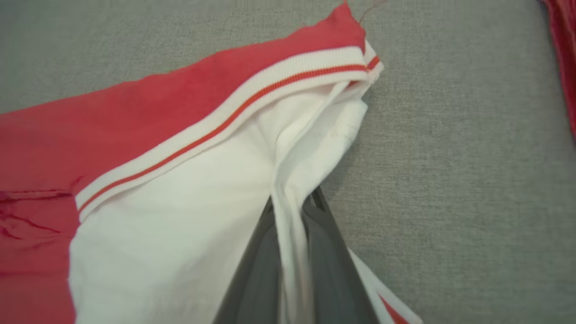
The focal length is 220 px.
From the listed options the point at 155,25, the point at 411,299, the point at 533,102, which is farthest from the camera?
the point at 155,25

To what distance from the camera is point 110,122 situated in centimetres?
14.1

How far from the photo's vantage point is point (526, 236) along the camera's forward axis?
101mm

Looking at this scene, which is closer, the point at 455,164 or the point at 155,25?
the point at 455,164

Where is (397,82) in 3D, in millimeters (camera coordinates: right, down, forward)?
(66, -48, 134)

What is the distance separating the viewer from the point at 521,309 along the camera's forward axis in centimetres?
9.4

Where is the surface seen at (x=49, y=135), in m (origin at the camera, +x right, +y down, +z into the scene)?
(-0.160, -0.017, 0.141)

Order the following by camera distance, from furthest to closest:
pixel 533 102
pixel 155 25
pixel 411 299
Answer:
pixel 155 25 → pixel 533 102 → pixel 411 299

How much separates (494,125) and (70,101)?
27.1cm

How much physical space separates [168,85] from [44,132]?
0.094 meters

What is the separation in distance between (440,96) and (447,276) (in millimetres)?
97

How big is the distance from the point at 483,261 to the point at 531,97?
0.329 feet

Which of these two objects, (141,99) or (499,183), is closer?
(499,183)

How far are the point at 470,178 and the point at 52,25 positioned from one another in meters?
0.369

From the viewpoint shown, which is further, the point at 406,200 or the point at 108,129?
the point at 108,129

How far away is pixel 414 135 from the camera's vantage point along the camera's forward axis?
0.122 metres

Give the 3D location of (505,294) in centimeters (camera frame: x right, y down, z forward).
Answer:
(10.0, 6.1, 9.6)

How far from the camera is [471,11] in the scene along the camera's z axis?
148 millimetres

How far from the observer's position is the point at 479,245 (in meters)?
0.103

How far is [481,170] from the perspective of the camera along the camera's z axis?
0.113 metres

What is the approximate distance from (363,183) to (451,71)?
0.298 ft

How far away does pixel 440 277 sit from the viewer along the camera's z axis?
10.1 centimetres

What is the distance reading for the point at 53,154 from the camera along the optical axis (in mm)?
137
